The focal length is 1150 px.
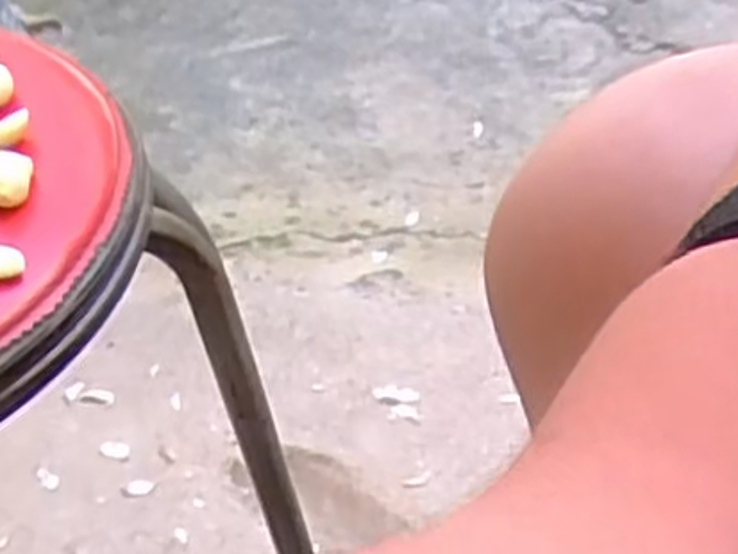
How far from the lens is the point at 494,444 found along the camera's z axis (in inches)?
34.22

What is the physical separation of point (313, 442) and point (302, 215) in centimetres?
33.4

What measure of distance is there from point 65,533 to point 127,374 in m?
0.162

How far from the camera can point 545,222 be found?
0.351 metres

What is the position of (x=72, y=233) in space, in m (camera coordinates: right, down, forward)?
(-0.108, -0.016, 0.412)

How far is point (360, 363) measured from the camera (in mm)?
953

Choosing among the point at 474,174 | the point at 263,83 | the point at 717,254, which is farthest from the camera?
the point at 263,83

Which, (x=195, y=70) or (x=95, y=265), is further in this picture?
(x=195, y=70)

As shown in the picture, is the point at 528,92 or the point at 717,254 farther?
the point at 528,92

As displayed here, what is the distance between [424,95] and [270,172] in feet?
0.718

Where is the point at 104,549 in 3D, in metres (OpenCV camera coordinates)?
(-0.192, 0.198, 0.823)

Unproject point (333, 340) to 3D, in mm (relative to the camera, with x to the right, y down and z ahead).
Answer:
(-31, 54, 977)

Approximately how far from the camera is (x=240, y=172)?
1231 mm

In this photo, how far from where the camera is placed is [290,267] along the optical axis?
3.487 ft

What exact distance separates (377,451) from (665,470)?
0.726m

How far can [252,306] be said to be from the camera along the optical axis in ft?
3.281

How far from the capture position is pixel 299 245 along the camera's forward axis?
1109 mm

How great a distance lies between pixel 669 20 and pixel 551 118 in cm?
20.1

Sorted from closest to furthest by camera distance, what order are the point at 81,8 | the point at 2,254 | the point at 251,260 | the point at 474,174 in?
the point at 2,254 < the point at 251,260 < the point at 474,174 < the point at 81,8

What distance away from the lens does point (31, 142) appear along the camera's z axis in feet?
1.465

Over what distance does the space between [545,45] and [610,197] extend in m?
1.059

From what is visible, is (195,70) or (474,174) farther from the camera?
(195,70)

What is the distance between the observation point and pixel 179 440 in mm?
897
